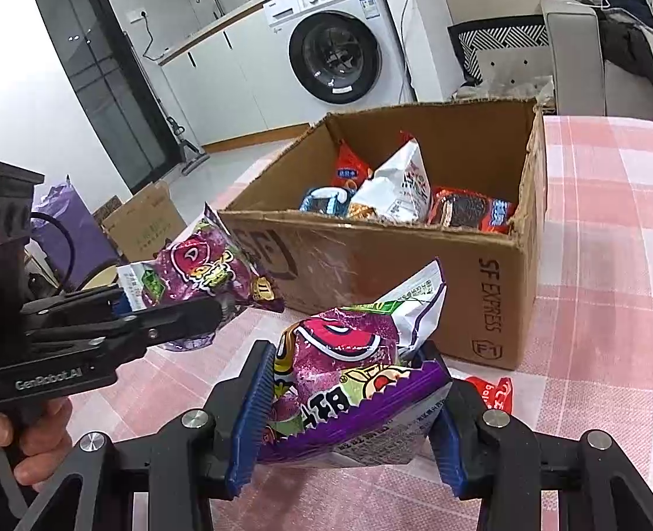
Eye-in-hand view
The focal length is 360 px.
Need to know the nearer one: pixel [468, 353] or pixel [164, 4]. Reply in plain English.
That would be pixel [468, 353].
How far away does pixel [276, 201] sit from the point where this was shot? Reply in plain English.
The depth is 11.0 inches.
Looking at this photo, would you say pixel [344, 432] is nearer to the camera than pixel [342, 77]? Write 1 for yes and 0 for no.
1
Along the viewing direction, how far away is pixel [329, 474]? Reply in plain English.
7.0 inches, roughly.
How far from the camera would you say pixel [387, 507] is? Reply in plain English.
Pixel [387, 507] sits about 5.9 inches away.
